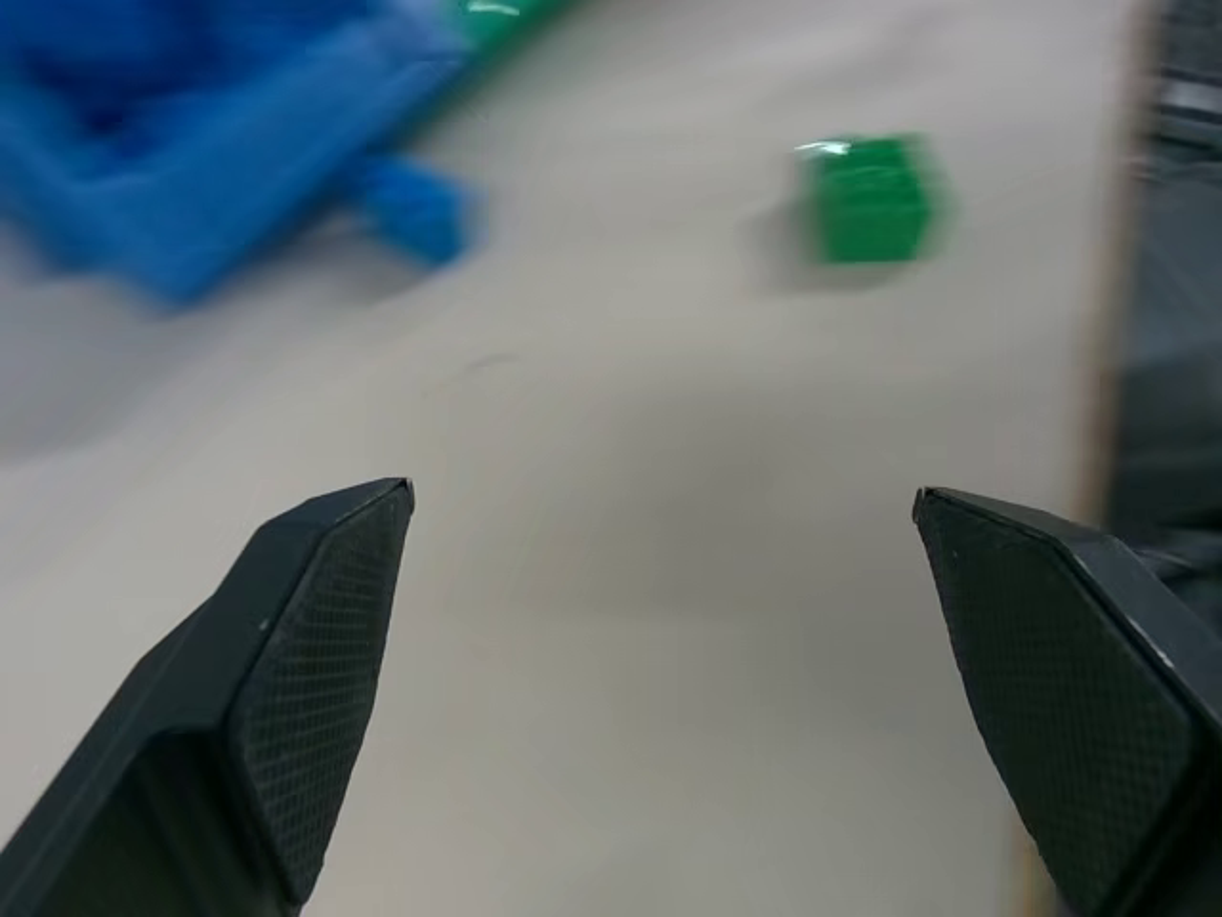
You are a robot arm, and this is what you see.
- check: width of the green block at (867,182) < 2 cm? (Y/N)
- N
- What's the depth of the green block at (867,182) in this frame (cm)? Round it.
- 21 cm
